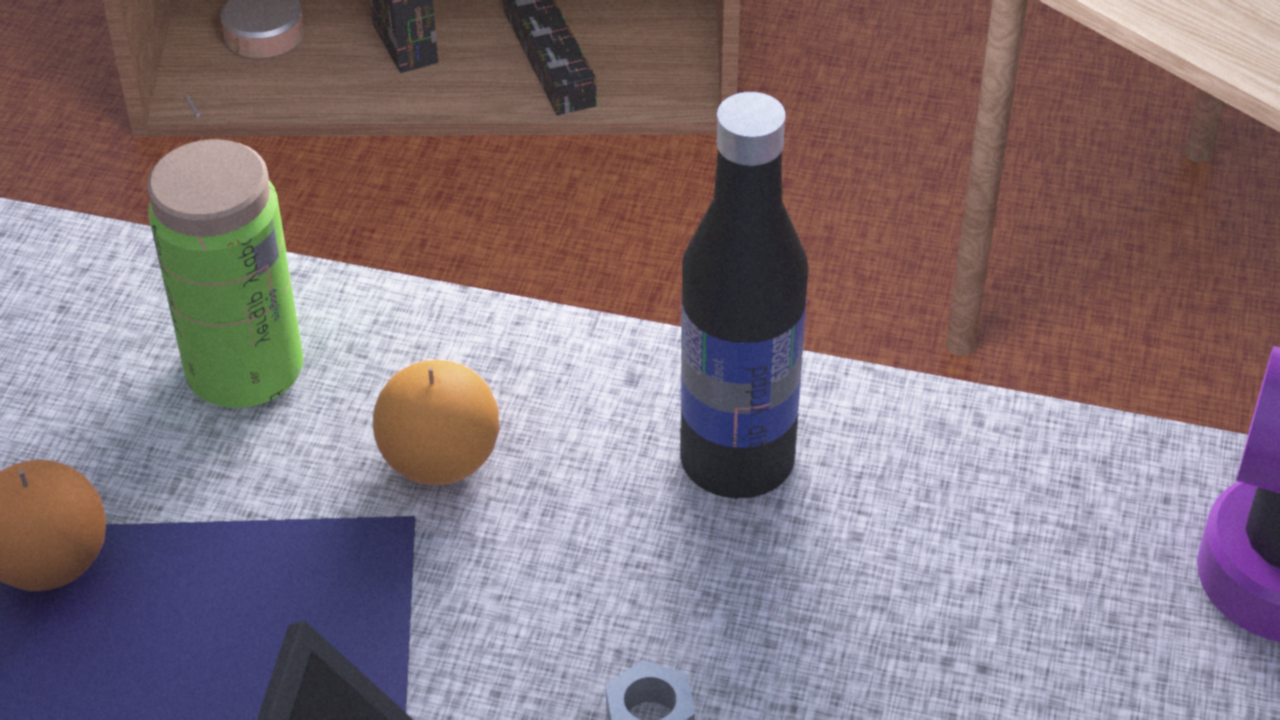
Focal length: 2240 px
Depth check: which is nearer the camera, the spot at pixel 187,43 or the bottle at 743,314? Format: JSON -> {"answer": "bottle at 743,314"}
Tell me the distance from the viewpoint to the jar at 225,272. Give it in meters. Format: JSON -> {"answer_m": 1.106}
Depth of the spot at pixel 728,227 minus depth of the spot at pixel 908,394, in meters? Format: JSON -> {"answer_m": -0.165}
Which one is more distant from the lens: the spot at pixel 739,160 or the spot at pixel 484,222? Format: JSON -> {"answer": "spot at pixel 484,222"}
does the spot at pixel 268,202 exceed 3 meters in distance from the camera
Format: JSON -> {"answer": false}
